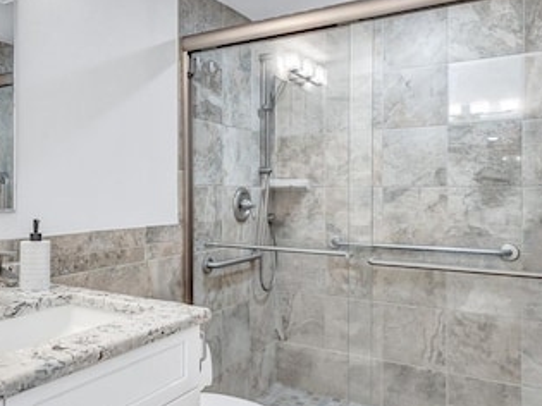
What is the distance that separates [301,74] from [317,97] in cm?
13

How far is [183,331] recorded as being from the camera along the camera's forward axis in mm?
1320

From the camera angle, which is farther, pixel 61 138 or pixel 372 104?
pixel 372 104

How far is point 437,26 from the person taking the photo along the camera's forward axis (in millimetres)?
2519

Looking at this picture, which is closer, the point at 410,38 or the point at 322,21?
the point at 322,21

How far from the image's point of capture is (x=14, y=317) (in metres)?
1.32

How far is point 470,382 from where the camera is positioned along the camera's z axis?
271 cm

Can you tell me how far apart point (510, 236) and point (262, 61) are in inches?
52.3

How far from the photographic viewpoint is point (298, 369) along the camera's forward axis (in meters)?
2.82

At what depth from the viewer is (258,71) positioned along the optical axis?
96.2 inches

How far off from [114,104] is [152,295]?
80 cm

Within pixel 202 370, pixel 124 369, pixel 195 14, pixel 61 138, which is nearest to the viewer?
pixel 124 369

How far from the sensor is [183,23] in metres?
2.40

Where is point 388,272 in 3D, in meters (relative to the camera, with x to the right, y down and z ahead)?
(0.56, 0.34, 2.77)

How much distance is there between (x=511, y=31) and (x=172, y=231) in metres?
1.68

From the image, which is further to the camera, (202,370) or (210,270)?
(210,270)

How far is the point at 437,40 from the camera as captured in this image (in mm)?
2539

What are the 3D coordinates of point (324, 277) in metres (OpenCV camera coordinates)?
(0.24, 0.37, 2.71)

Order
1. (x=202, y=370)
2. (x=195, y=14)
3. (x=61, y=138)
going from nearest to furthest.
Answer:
(x=202, y=370)
(x=61, y=138)
(x=195, y=14)

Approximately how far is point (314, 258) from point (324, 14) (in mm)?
1157

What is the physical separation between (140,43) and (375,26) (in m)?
1.05

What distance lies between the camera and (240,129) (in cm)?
252

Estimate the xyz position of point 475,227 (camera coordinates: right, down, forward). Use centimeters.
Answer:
(89, 11, 257)
